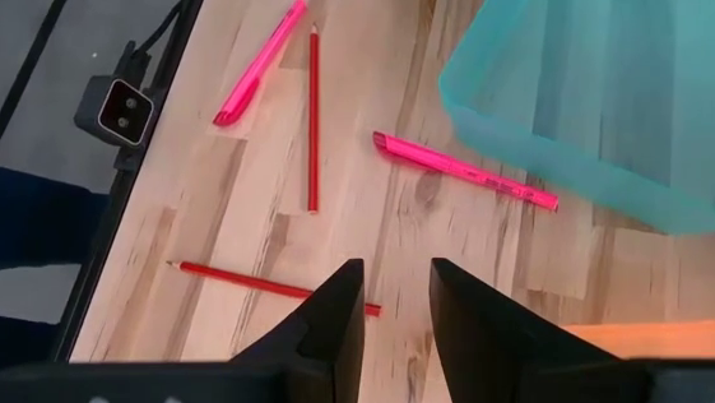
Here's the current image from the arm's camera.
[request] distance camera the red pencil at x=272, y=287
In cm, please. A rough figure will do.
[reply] 30 cm
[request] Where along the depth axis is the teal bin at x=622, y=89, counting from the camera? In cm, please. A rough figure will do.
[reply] 29 cm
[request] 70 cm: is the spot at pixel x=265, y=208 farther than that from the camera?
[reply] no
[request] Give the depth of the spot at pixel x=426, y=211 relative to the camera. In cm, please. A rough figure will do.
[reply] 30 cm
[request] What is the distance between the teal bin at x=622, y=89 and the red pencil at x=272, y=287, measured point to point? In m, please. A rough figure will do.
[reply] 0.29 m
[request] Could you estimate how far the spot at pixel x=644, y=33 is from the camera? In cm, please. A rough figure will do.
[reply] 30 cm
